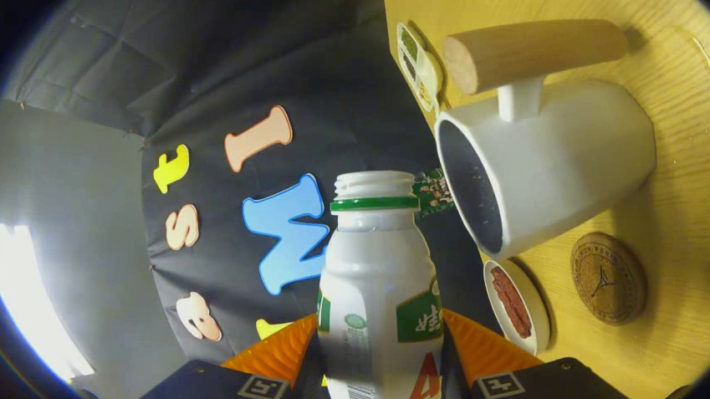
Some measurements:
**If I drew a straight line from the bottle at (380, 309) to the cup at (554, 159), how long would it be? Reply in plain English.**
Estimated: 8.9 cm.

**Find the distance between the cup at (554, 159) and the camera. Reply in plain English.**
7.8 cm.

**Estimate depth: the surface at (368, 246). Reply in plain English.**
The depth is 10.3 cm.

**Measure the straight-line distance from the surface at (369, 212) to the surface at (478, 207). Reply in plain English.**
My estimate is 6.3 cm.

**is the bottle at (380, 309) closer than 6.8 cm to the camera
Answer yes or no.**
No

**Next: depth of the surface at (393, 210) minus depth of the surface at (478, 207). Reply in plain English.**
Approximately -2.5 cm.

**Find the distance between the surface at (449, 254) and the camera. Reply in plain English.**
67.9 cm or so.

